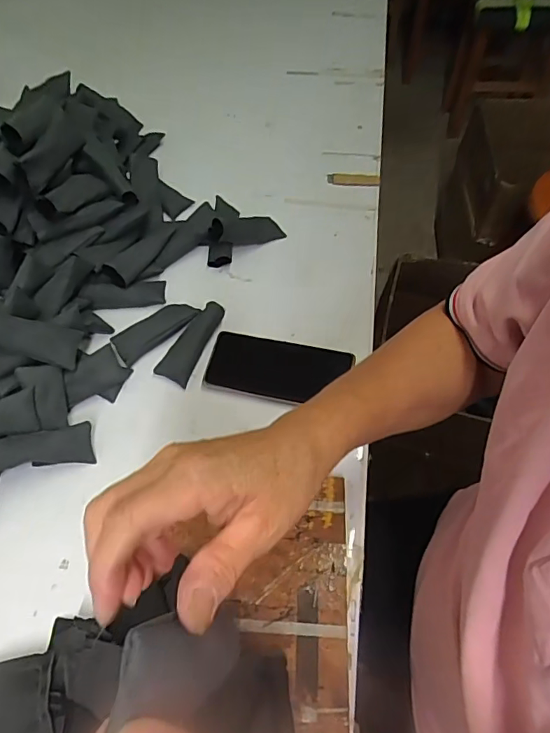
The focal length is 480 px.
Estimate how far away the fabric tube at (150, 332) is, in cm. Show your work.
Opposite edges: (121, 359), (191, 306)
Actual size across the view ≈ 10.4 cm
Size in the image = √((191 - 121)² + (359 - 306)²) = 88 px
Distance from the camera = focal length · actual size / size in the image = 480 · 10.4 / 88 = 56.7 cm
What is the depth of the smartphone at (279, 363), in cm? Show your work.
Opposite edges: (213, 347), (348, 371)
Actual size across the view ≈ 15.3 cm
Size in the image = √((348 - 213)² + (371 - 347)²) = 137 px
Distance from the camera = focal length · actual size / size in the image = 480 · 15.3 / 137 = 53.6 cm
